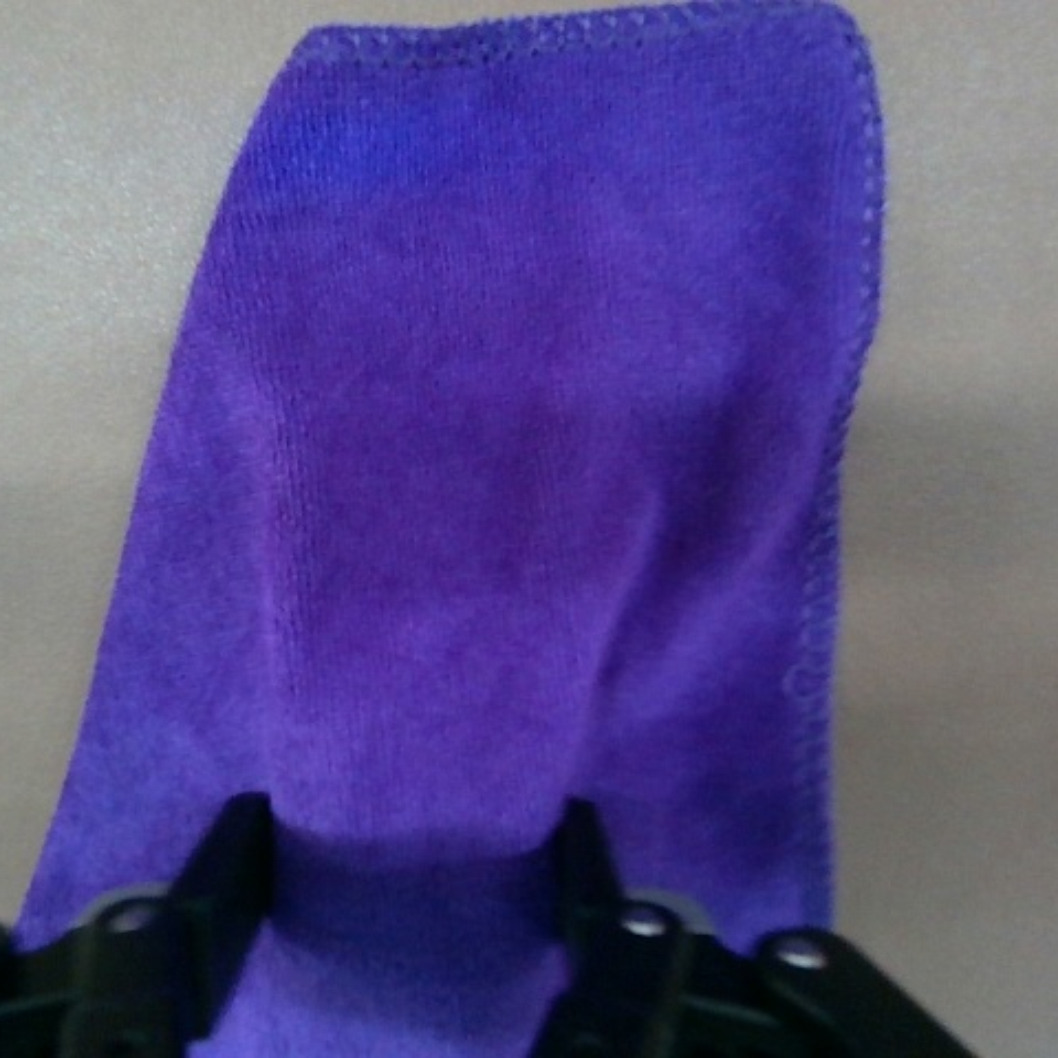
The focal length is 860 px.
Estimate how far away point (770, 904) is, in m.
0.155
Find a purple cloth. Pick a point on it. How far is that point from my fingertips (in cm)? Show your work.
Where the fingertips would meet: at (416, 843), depth: about 16.4 cm
Purple cloth: at (479, 549), depth: about 13.7 cm
Forward = object depth - fingertip depth = 13.7 - 16.4 = -2.7 cm
Right of the fingertips: about 1.2 cm
Down from the fingertips: about -5.7 cm
Straight-line distance = sqrt(forward^2 + right^2 + down^2) = sqrt((-2.7)^2 + 1.2^2 + (-5.7)^2) = 6.4 cm
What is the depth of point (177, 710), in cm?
14.8
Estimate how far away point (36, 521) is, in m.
0.153
